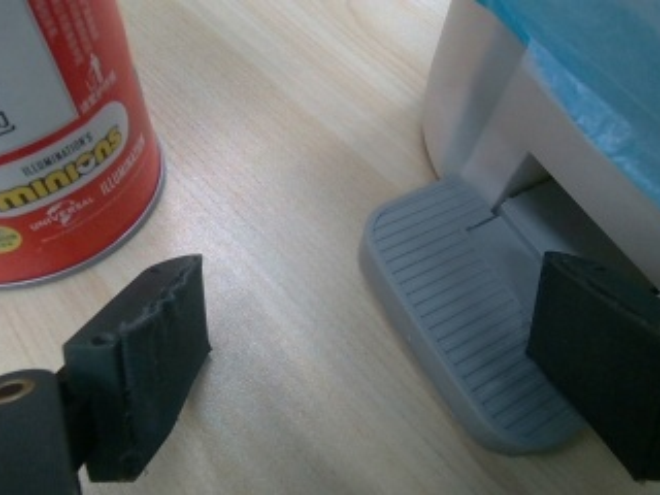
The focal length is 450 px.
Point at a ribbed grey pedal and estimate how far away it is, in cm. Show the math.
Position in the image: (450, 267)
Opposite edges: (411, 195), (554, 444)
Size in pixels = √((554 − 411)² + (444 − 195)²) = 287 px
Physical size ≈ 6.9 cm
Depth = focal length × physical size / size in pixels = 450 × 6.9 / 287 = 10.8 cm
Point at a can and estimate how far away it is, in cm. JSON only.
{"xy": [27, 168], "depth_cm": 8.4}
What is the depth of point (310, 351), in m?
0.110
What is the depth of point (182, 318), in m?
0.078
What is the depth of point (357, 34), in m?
0.179
